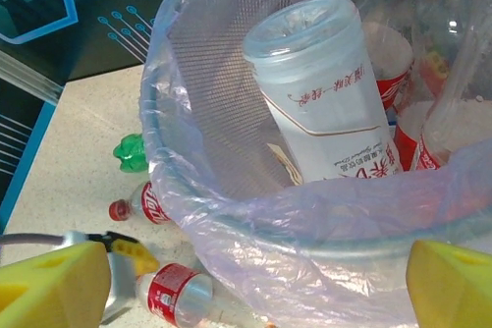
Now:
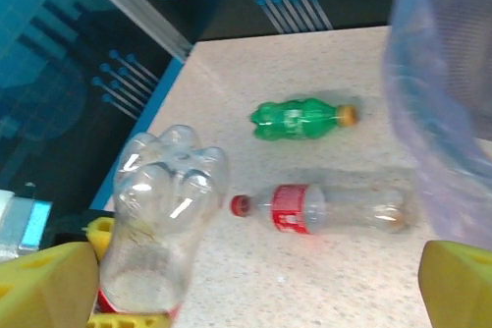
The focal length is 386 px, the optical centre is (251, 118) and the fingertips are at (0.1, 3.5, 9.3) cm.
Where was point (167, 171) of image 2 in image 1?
out of view
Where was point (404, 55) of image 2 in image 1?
[151, 90]
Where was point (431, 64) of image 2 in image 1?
[175, 95]
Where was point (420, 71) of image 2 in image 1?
[165, 103]
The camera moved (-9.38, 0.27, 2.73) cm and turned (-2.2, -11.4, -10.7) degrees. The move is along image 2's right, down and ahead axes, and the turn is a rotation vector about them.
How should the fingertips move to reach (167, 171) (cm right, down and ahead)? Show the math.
Same point in image 1: out of view, so can't triangulate
Depth by eye ~ 20.1 cm
Right of the camera = (x - centre x) * depth / focal length = (167 - 251) * 20.1 / 386 = -4.4 cm
Down from the camera = (y - centre y) * depth / focal length = (171 - 118) * 20.1 / 386 = 2.8 cm
Offset = (right, down, depth) - fingertips = (-4.4, 2.8, 20.1) - (0.1, 3.5, 9.3) = (-4.5, -0.7, 10.8) cm
Would closing now pinch that exact spot? no
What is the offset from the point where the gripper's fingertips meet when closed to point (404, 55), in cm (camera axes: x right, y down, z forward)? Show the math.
Same point in image 1: (151, 90)
Lens distortion: small
Corrected for the turn = (151, 90) rotated by (2.2, 11.4, 10.7) degrees = (237, 66)
Shift in x = 237 - 404 = -167 px
Pixels from centre = 237 - 251 = -14 px
Depth = (focal length * move right - pixels from centre * move ahead) / shift = (386 * (-9.38) - (-14) * 2.73) / (-167) = (-3620.68 - (-38.22)) / (-167) = -3582.46 / (-167) = 21.5 cm
Right of the camera = (x - centre x) * depth / focal length = (404 - 251) * 21.5 / 386 = 8.5 cm
Down from the camera = (y - centre y) * depth / focal length = (55 - 118) * 21.5 / 386 = -3.5 cm
Offset = (right, down, depth) - fingertips = (8.5, -3.5, 21.5) - (0.1, 3.5, 9.3) = (8.4, -7.0, 12.2) cm
Would closing now pinch that exact spot? no
